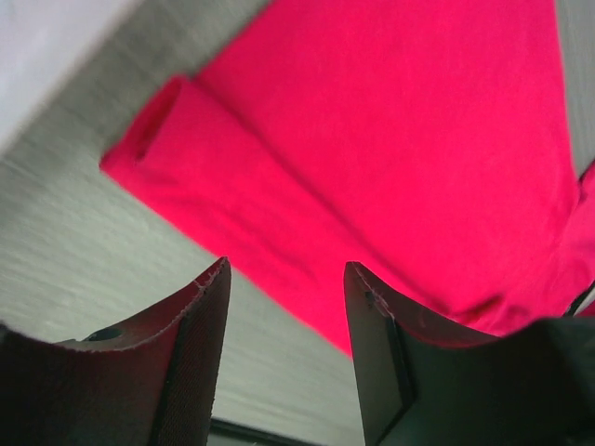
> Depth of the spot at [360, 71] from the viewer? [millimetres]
239
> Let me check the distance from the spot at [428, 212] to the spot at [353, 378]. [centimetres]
21.2
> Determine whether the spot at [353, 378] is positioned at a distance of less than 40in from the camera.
Yep
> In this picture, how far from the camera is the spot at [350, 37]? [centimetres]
22.6
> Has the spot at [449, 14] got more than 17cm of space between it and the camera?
Yep
